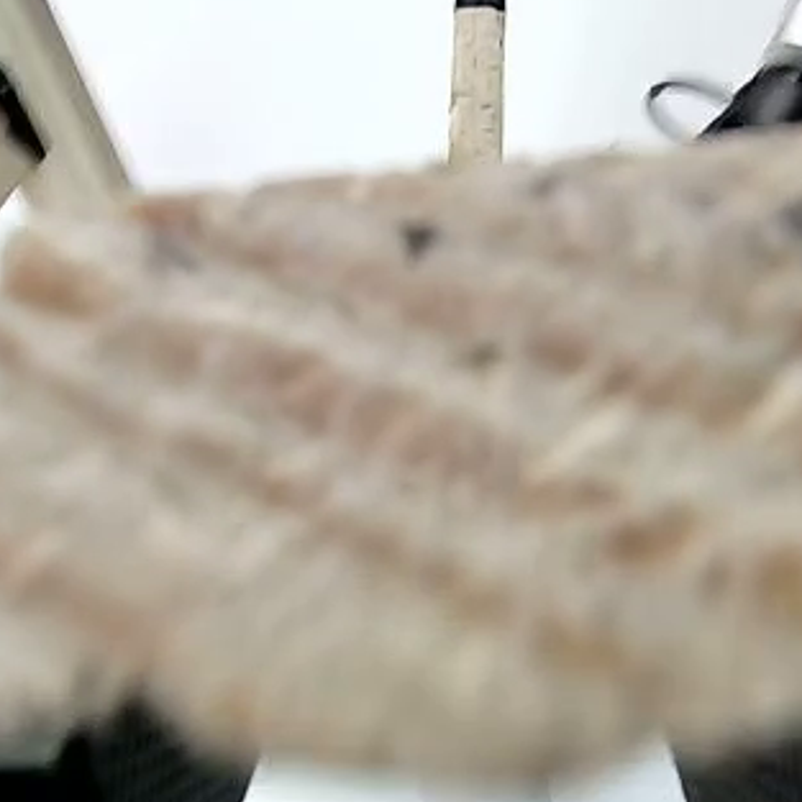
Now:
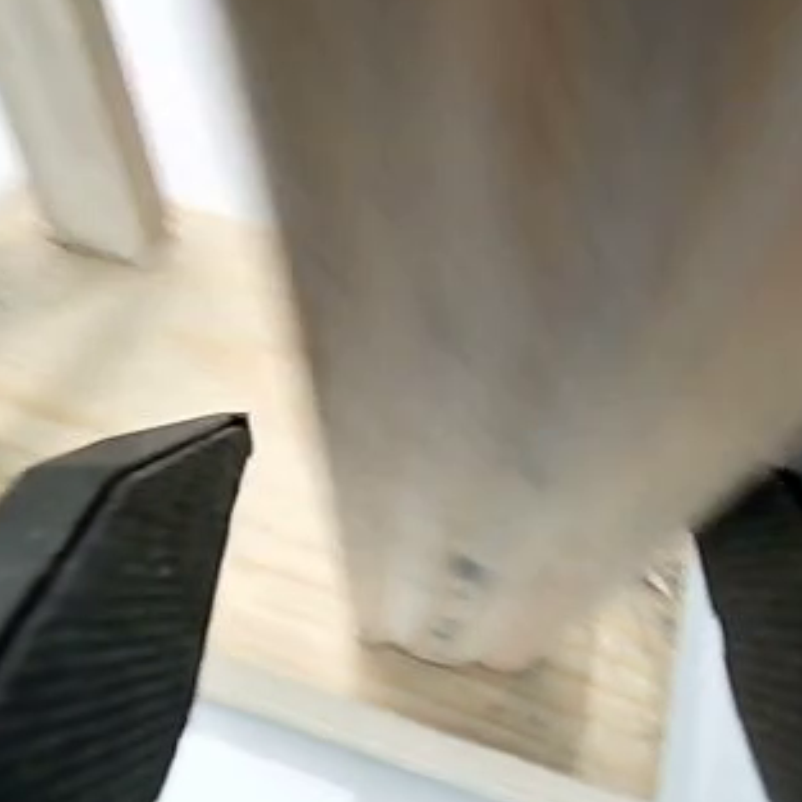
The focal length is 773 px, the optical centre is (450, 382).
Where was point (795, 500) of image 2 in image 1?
on the gripper
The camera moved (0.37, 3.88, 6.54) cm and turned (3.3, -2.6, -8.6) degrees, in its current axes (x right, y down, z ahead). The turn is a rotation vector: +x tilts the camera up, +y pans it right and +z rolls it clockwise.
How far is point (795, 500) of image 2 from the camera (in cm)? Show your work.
In image 1: it moves with the camera, so can't triangulate
Depth ≈ 6.9 cm
